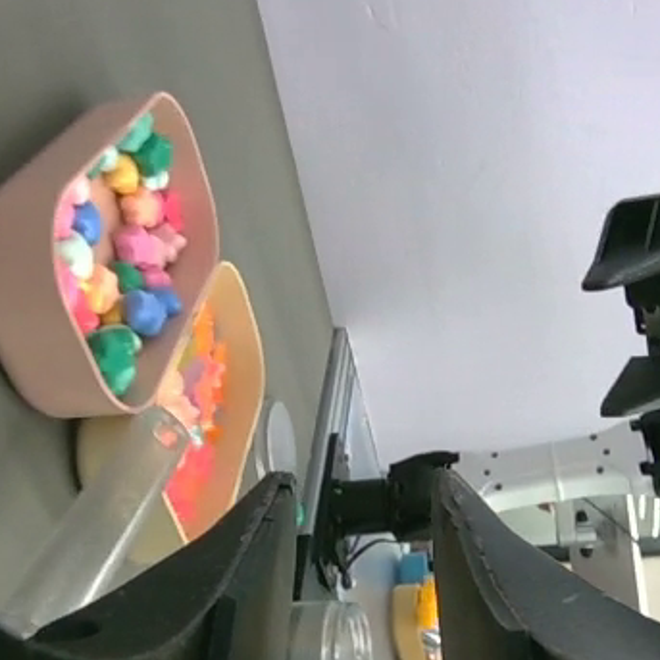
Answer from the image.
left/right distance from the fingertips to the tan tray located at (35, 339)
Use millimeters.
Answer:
left by 122 millimeters
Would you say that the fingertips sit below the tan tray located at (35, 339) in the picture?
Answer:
yes
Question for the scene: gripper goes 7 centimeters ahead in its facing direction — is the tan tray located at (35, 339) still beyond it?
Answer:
yes
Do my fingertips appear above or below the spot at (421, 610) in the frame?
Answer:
above
